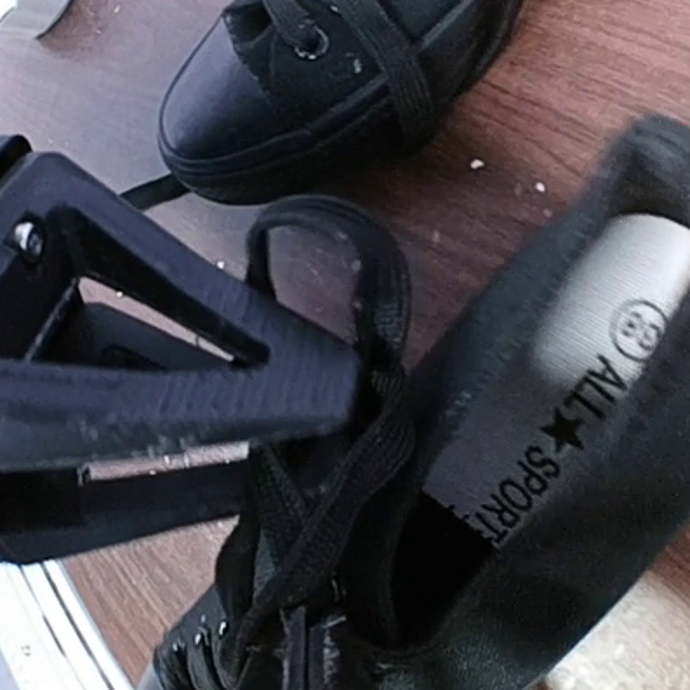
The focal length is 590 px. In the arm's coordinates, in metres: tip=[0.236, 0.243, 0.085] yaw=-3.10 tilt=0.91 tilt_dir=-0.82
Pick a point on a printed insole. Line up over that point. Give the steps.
Printed insole: at (591, 346)
Going straight down, the gripper lands at: (482, 558)
Gap right in the image ≈ 0.040 m
Gap up in the image ≈ 0.050 m
Image right, in the arm's axes = (cos(yaw), sin(yaw)) = (cos(-3.10), sin(-3.10)) = (-0.999, -0.042)
Image up, in the arm's axes = (-sin(yaw), cos(yaw)) = (0.042, -0.999)
Move = gap right × image right + gap up × image up = 0.040 × (-0.999, -0.042) + 0.050 × (0.042, -0.999) = (-0.038, -0.052) m
New position = tip + move = (0.236, 0.243) + (-0.038, -0.052) = (0.198, 0.191) m
Distance to move = √((-0.038)² + (-0.052)²) = 0.064 m
Already lined up (within 0.02 m)? 0.064 ≥ 0.02, so no
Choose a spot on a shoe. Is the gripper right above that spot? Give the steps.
Shoe: at (332, 66)
Going straight down, the gripper lands at: (482, 558)
Gap right in the image ≈ -0.012 m
Gap up in the image ≈ 0.134 m
Image right, in the arm's axes = (cos(yaw), sin(yaw)) = (cos(-3.10), sin(-3.10)) = (-0.999, -0.042)
Image up, in the arm's axes = (-sin(yaw), cos(yaw)) = (0.042, -0.999)
Move = gap right × image right + gap up × image up = -0.012 × (-0.999, -0.042) + 0.134 × (0.042, -0.999) = (0.018, -0.133) m
New position = tip + move = (0.236, 0.243) + (0.018, -0.133) = (0.254, 0.110) m
Distance to move = √(0.018² + (-0.133)²) = 0.134 m
Lined up (within 0.02 m)? 0.134 ≥ 0.02, so no
